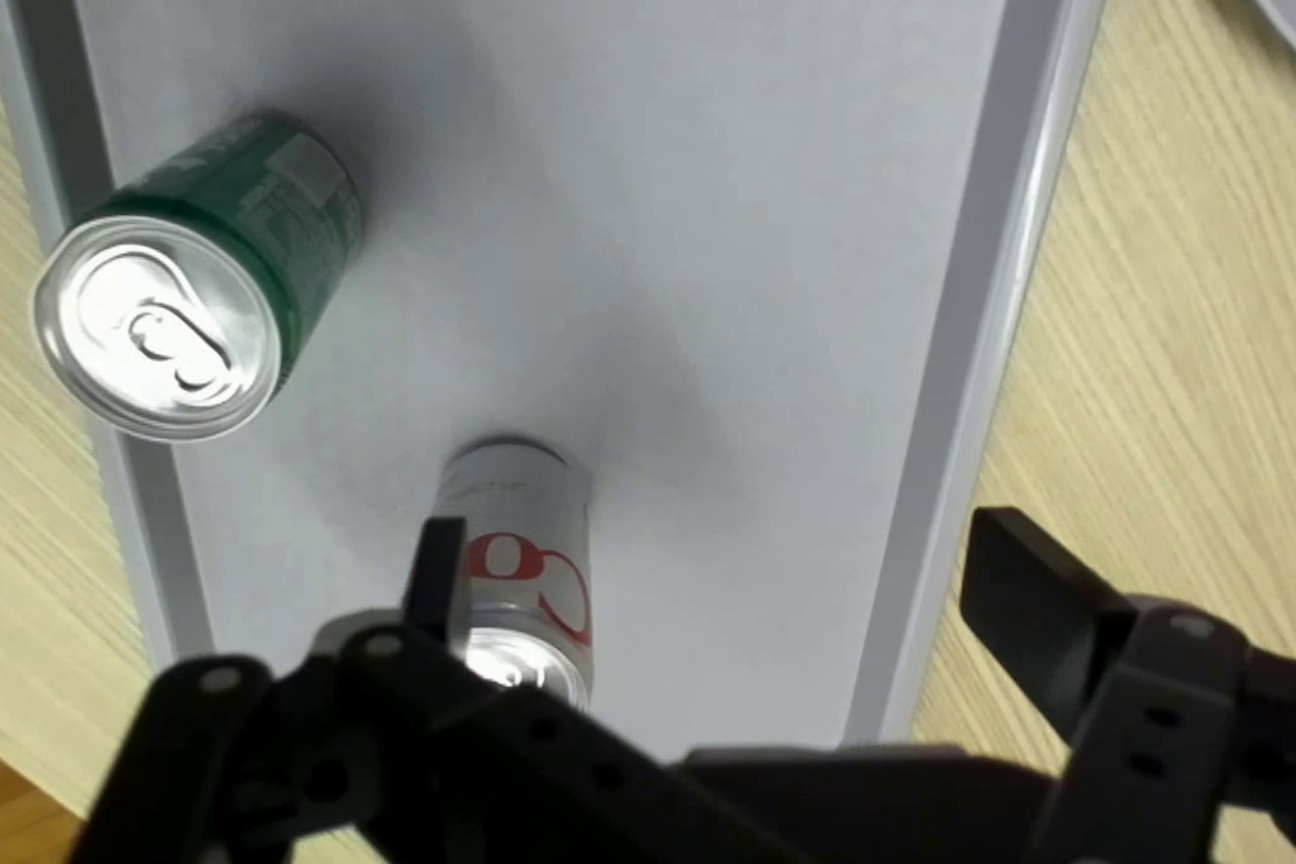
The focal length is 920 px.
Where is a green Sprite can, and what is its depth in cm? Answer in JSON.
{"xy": [284, 216], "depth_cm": 22.0}
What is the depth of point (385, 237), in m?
0.30
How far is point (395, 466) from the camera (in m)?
0.34
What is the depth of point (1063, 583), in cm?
12.9
